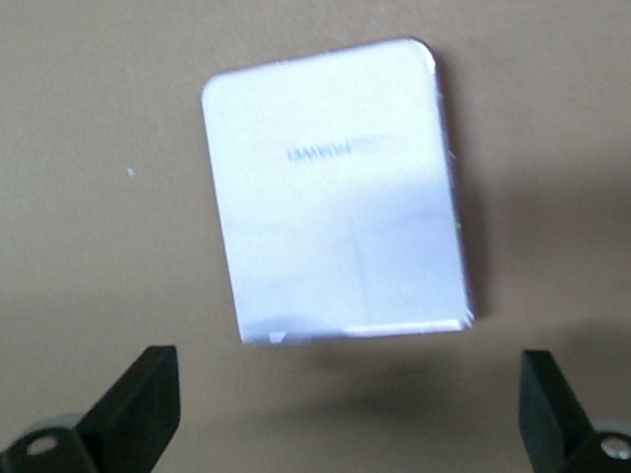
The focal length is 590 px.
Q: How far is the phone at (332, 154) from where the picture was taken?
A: 17.4 centimetres
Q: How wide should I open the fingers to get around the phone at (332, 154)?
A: 7.4 centimetres
